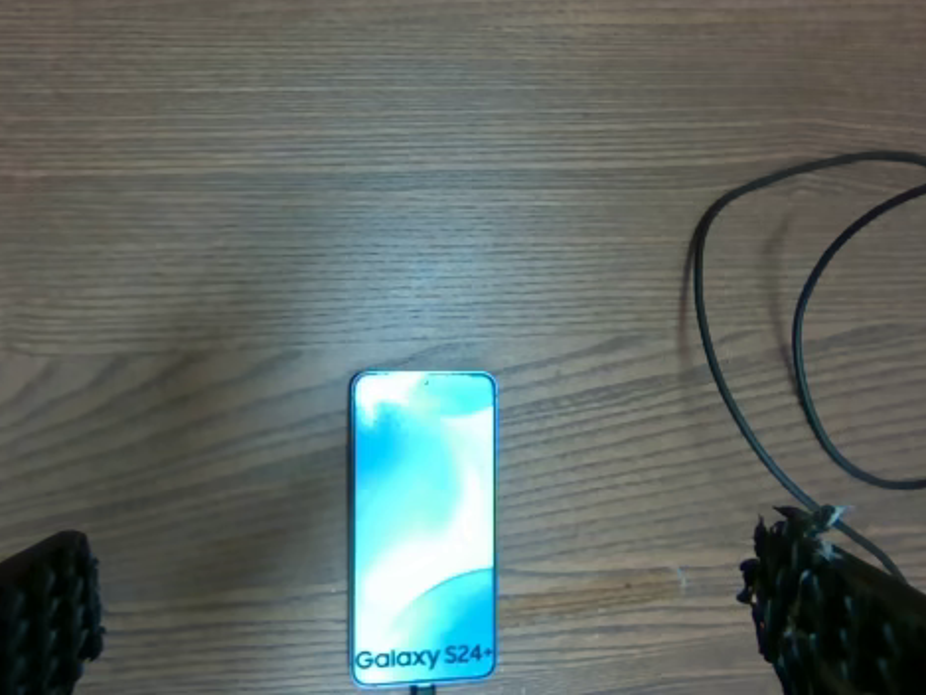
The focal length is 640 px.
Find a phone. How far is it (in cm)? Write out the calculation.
Pixel: (423, 411)
Opposite edges: (350, 529), (494, 529)
Apparent size = 494 - 350 = 144 px
Physical size ≈ 7.4 cm
Distance from the camera = focal length * physical size / apparent size = 640 * 7.4 / 144 = 32.9 cm
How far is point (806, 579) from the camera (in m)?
0.085
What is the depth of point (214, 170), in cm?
32.6
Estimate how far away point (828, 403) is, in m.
0.375
